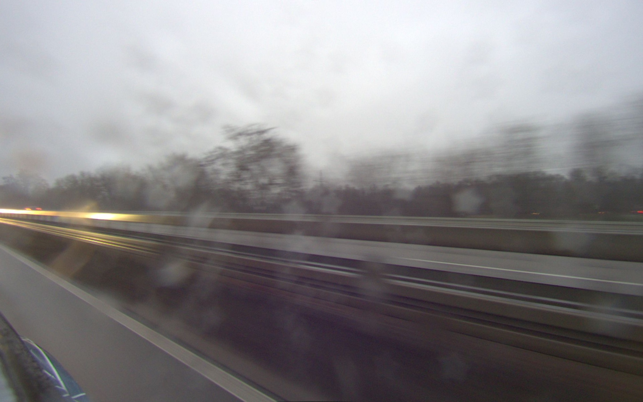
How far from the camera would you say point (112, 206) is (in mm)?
58685

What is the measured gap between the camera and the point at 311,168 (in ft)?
89.3

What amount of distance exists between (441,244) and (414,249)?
264 mm

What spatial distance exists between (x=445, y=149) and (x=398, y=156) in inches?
156

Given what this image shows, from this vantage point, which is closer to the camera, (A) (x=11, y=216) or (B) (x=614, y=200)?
(B) (x=614, y=200)

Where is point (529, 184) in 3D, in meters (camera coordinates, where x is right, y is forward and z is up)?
(11.21, 17.58, 0.80)

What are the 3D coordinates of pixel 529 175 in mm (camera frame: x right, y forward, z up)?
(11171, 17540, 1246)

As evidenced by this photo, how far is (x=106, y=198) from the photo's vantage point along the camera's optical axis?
58.0 m

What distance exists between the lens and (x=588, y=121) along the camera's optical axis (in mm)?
17122

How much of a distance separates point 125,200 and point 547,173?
176 feet

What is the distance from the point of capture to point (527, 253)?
2472 mm

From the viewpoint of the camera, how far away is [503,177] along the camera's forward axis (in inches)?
716

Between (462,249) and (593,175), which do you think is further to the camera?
(593,175)

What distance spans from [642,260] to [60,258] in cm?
1162

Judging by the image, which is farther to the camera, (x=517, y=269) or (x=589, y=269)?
(x=517, y=269)

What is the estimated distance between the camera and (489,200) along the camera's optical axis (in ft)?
60.2

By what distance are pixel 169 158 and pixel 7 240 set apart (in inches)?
1593

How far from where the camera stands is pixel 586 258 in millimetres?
2233

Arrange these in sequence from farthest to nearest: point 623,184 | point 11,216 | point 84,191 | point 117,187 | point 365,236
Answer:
1. point 84,191
2. point 117,187
3. point 11,216
4. point 623,184
5. point 365,236

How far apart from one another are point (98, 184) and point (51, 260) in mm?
56660

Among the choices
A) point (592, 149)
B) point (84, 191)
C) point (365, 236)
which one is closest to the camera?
point (365, 236)

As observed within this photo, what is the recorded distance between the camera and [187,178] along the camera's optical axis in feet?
133

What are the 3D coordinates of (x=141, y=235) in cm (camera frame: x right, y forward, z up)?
(-459, 874, -90)
